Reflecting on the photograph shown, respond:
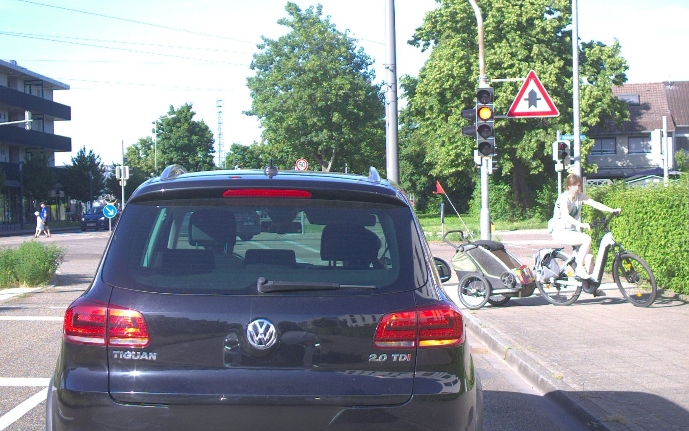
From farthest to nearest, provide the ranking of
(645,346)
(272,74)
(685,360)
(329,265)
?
(272,74), (645,346), (685,360), (329,265)

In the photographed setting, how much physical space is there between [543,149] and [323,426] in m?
45.2

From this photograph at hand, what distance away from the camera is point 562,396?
30.7ft

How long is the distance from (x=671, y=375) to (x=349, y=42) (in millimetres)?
57269

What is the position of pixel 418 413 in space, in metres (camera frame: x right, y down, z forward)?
(0.30, 0.77, 4.73)

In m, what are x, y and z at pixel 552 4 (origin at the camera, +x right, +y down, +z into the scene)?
(8.40, -8.22, 49.23)

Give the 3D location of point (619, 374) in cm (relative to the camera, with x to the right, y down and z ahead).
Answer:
(229, 134, 1015)

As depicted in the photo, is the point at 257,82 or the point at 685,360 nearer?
the point at 685,360

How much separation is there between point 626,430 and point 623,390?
163cm

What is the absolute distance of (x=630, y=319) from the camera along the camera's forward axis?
1444 cm

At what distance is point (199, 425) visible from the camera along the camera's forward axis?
4.41 metres

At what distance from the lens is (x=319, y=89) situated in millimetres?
66084

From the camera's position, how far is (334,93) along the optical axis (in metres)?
65.8

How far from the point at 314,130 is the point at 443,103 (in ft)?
55.7

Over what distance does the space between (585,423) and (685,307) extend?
300 inches

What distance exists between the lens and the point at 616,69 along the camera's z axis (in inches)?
1985

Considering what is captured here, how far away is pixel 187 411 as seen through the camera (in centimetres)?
457

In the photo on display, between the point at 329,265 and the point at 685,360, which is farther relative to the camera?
the point at 685,360

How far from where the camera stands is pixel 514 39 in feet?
163

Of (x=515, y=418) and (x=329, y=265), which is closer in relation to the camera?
(x=329, y=265)

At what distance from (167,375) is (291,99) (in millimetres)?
62627

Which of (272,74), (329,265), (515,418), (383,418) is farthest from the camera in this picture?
(272,74)

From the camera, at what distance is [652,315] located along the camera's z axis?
15022 mm
